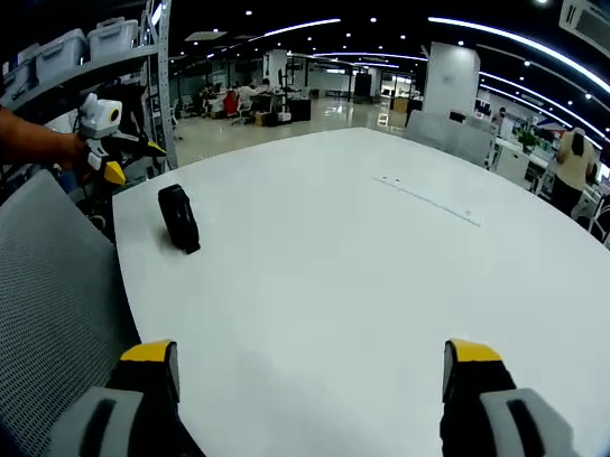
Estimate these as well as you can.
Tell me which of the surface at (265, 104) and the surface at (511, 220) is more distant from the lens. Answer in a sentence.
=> Of the surface at (265, 104) and the surface at (511, 220), the camera is farther from the surface at (265, 104).
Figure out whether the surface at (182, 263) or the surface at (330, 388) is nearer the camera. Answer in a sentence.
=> Checking the surface at (330, 388) against the surface at (182, 263), the one with less depth is the surface at (330, 388).
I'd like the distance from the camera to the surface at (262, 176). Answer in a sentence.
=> The surface at (262, 176) sits 0.566 m from the camera.
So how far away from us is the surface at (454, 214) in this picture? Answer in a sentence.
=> The z-distance from the camera to the surface at (454, 214) is 0.449 m.
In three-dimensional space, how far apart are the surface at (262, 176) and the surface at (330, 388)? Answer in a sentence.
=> The distance from the surface at (262, 176) to the surface at (330, 388) is 0.488 m.
